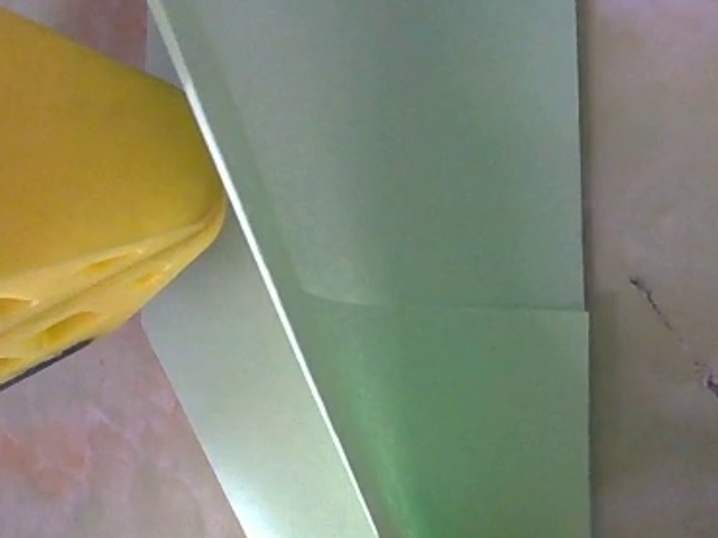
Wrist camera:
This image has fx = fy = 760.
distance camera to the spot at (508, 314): 88 millimetres
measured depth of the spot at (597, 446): 81 millimetres
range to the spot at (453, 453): 91 millimetres
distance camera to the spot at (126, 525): 155 millimetres
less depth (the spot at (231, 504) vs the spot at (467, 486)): The spot at (467, 486)
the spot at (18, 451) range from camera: 198 millimetres
